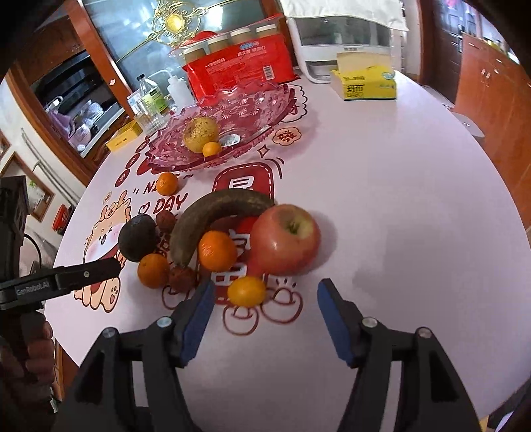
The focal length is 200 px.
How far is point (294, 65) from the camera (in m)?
0.512
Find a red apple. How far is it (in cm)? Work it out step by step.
Pixel: (284, 234)
Edge pixels: (285, 204), (285, 275)
Size in the image = 275 - 204 = 71 px
Physical size ≈ 6.2 cm
Distance = focal length · physical size / size in the image = 200 · 6.2 / 71 = 17.5 cm
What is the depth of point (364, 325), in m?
0.072
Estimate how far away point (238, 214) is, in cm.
23.2
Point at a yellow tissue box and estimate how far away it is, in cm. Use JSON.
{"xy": [131, 131], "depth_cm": 55.4}
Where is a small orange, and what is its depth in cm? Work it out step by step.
Pixel: (216, 251)
Edge pixels: (217, 231), (217, 271)
Size in the image = 271 - 231 = 40 px
Physical size ≈ 4.1 cm
Distance = focal length · physical size / size in the image = 200 · 4.1 / 40 = 20.5 cm
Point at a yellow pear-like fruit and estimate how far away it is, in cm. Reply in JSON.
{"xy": [201, 131], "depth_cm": 30.7}
